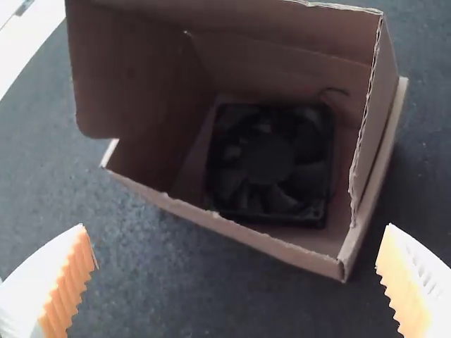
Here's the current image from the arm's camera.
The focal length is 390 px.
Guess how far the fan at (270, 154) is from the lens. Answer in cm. I'd estimate 29.3 cm.
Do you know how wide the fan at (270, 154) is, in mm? The fan at (270, 154): about 96 mm.
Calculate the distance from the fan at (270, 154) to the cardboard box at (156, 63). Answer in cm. roughly 11.1 cm
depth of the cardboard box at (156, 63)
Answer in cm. 27.3 cm, roughly.
